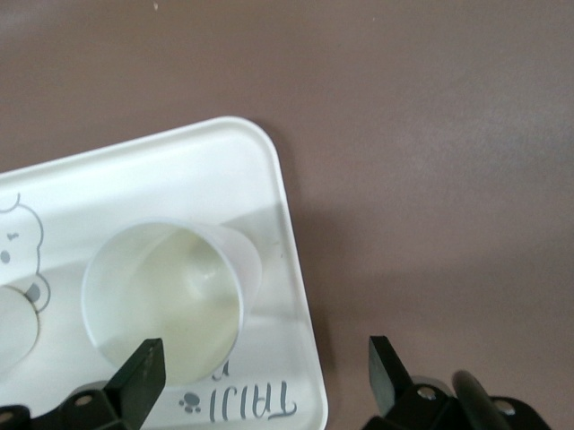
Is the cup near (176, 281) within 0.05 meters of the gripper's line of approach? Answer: no
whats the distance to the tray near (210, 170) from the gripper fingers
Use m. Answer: 0.120 meters
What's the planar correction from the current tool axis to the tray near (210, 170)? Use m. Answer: left by 0.041 meters and up by 0.082 meters
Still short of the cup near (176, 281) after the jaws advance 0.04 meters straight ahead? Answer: yes
